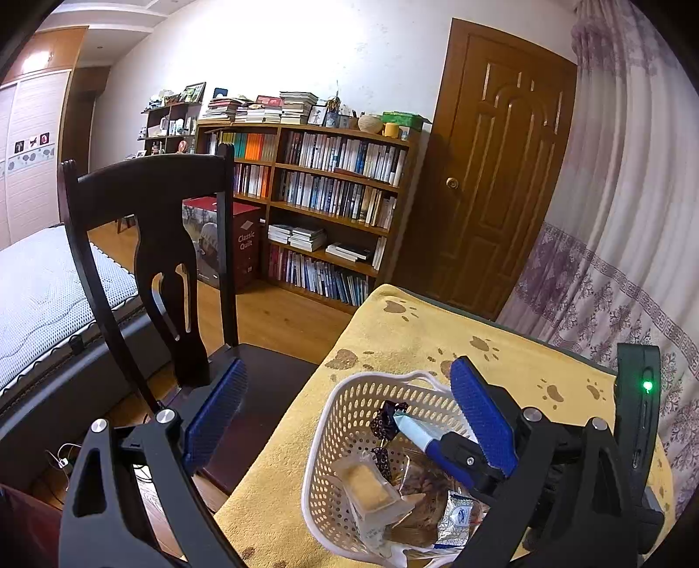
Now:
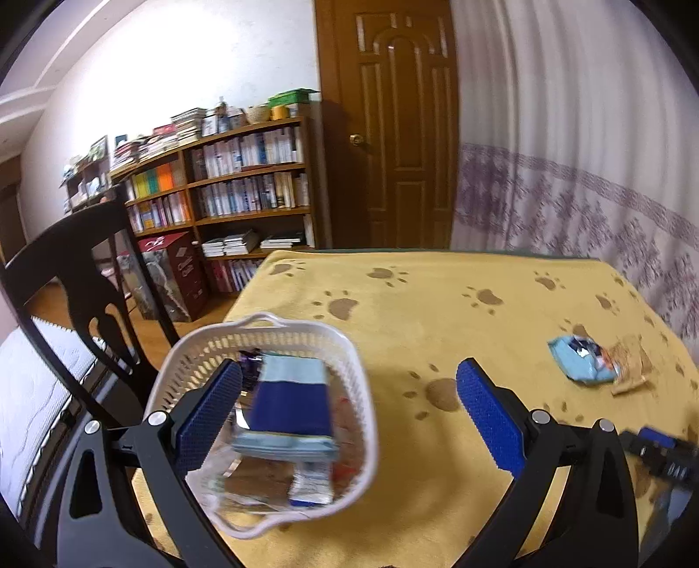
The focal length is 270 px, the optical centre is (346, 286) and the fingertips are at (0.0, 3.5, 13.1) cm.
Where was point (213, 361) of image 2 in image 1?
[362, 407]
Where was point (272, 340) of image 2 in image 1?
[422, 399]
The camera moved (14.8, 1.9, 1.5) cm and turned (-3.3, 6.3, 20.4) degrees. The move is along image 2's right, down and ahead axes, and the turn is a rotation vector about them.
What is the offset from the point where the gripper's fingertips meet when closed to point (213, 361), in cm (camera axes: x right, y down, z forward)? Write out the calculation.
Match in image 1: (362, 407)
Lens distortion: too large to triangulate
Depth ≈ 22.8 cm
Right of the camera ≈ -12.7 cm
Down from the camera ≈ 7.3 cm
Offset = (right, down, depth) − fingertips = (-12.7, 7.3, 22.8) − (0.0, 3.5, 13.1) = (-12.7, 3.8, 9.7) cm
If I closed now, would that point be between the fingertips? no
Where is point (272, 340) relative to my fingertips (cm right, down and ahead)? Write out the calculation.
Match in image 1: (422, 399)
Lens distortion: too large to triangulate
Depth ≈ 23.7 cm
Right of the camera ≈ -6.8 cm
Down from the camera ≈ 5.0 cm
Offset = (right, down, depth) − fingertips = (-6.8, 5.0, 23.7) − (0.0, 3.5, 13.1) = (-6.8, 1.5, 10.6) cm
If I closed now, would that point be between the fingertips? no
